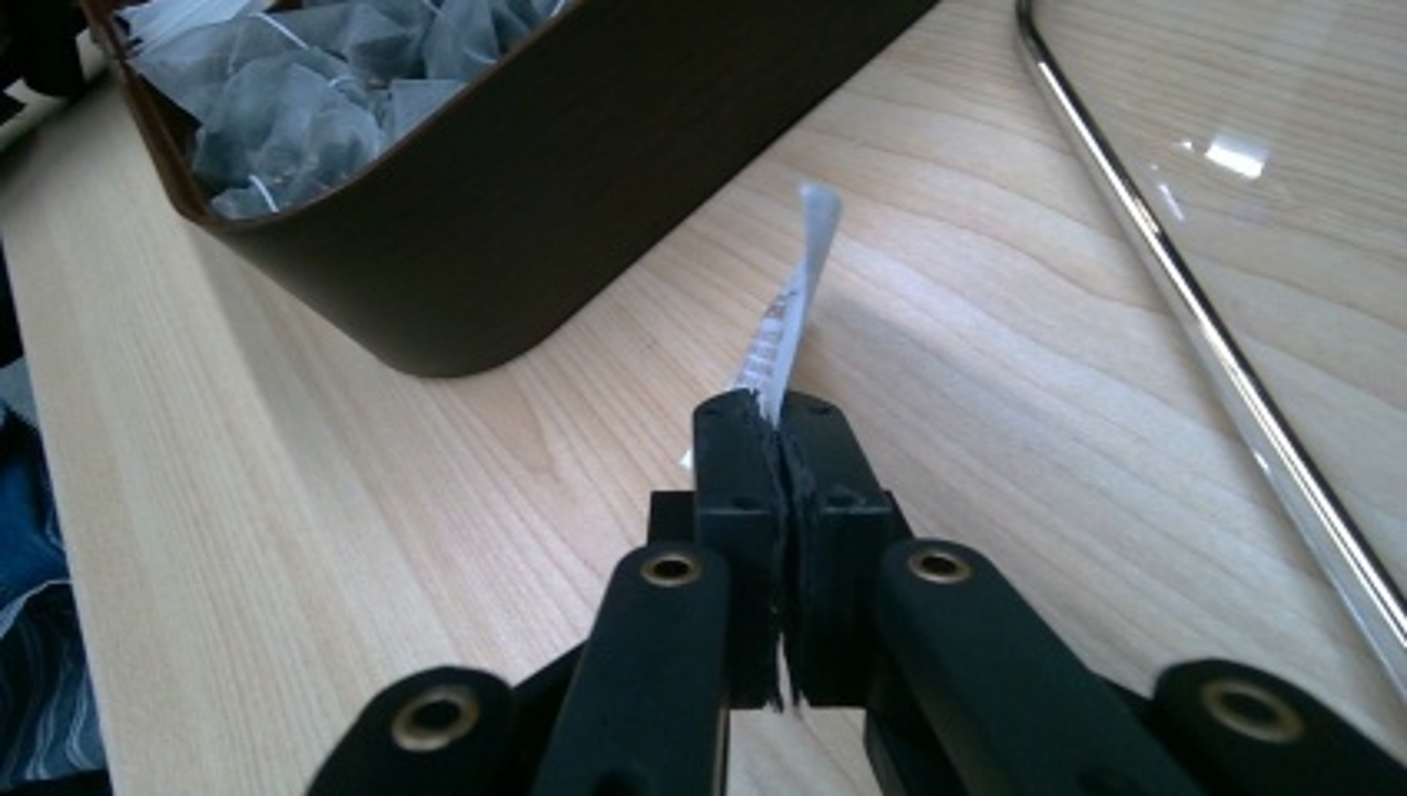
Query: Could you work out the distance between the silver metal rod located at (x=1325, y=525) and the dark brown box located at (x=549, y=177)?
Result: 15.6 cm
